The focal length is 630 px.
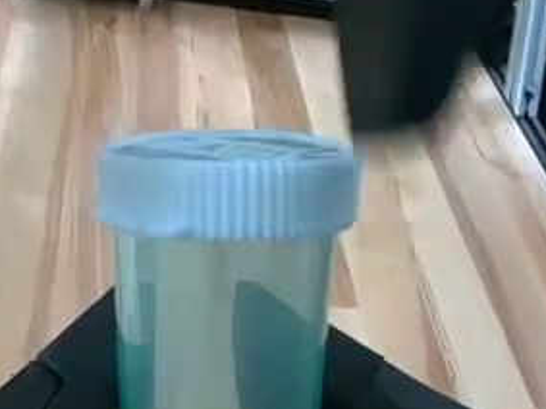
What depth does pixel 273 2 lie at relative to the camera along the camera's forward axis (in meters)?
0.565

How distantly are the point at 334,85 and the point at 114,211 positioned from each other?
1.539 ft

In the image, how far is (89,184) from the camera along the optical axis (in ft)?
1.246

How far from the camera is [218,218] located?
0.065m

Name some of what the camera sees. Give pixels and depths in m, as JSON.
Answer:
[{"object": "pale vial", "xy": [228, 332], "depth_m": 0.068}]

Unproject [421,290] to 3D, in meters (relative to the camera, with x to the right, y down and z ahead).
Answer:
(0.087, 0.052, 0.406)

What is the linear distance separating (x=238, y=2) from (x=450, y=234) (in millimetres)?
271

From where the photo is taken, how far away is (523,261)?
45.0 centimetres

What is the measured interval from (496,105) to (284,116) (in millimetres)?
197

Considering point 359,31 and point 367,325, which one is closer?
point 359,31

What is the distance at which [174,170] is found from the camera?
65mm

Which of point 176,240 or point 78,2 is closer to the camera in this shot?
point 176,240

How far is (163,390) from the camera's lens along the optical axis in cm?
6.8

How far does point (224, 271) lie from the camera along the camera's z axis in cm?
6.7

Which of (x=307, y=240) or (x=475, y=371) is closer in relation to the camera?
(x=307, y=240)

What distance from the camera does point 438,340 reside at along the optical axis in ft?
1.261

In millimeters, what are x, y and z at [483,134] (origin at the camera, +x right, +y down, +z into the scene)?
(160, -56, 535)

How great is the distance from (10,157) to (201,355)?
34.7 cm
